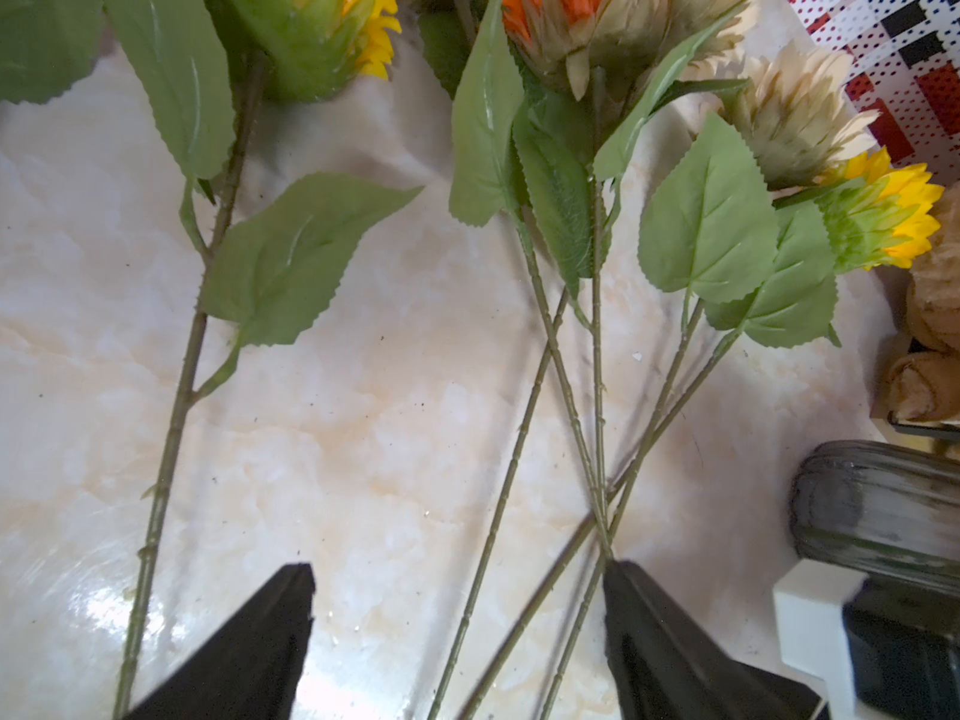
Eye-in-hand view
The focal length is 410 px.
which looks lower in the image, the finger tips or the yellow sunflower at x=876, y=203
the finger tips
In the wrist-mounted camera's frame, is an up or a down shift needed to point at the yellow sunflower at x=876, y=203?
up
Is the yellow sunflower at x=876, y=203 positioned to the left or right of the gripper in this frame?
right
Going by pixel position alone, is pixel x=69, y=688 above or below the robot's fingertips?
below
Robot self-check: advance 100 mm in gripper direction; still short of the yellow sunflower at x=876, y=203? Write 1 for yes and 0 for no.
1
